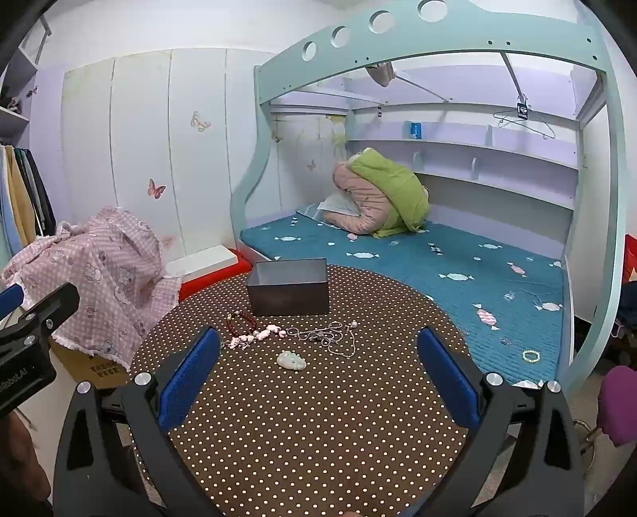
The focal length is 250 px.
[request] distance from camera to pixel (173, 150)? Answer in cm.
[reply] 124.1 cm
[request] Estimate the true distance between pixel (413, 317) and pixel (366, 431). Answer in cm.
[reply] 23.2 cm
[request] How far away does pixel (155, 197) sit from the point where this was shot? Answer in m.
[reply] 1.266 m
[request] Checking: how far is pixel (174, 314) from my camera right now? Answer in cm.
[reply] 44.2 cm
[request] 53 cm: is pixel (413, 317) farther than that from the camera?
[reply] no
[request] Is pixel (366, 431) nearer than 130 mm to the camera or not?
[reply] no
